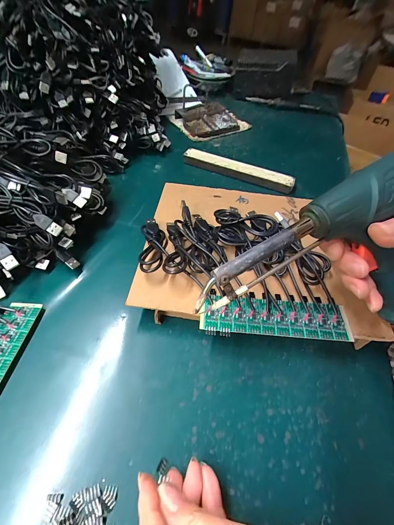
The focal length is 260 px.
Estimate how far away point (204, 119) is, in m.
0.55
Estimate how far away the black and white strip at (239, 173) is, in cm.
45.5
